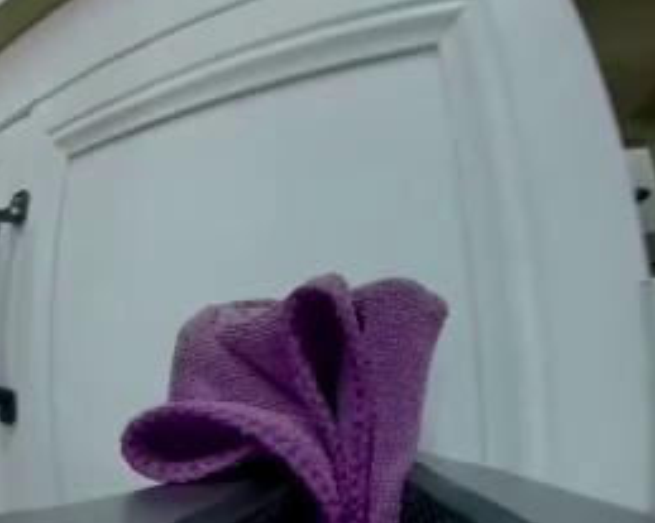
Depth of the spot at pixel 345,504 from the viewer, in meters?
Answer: 0.077m.
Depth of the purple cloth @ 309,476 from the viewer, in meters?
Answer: 0.077m.
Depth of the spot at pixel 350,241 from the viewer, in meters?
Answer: 0.123m.
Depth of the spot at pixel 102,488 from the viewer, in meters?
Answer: 0.141m.
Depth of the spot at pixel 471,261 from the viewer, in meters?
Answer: 0.109m.
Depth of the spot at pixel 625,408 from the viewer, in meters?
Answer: 0.084m.
